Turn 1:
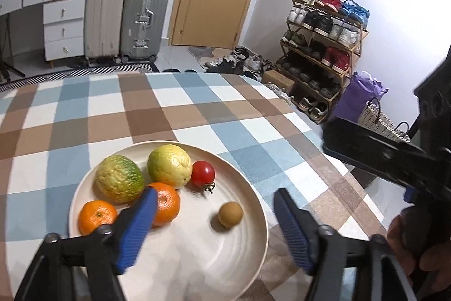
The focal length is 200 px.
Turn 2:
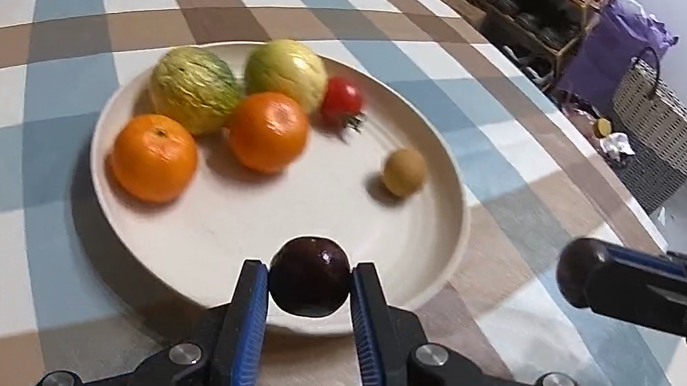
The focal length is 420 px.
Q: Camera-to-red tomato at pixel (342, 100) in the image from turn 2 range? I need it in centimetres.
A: 28.8
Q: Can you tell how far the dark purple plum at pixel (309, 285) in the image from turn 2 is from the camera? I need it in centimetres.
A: 11.9
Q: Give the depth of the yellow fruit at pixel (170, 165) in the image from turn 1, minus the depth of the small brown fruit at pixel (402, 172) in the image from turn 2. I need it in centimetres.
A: -4.3
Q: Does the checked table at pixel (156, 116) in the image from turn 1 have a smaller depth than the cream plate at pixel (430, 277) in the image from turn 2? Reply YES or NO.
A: NO
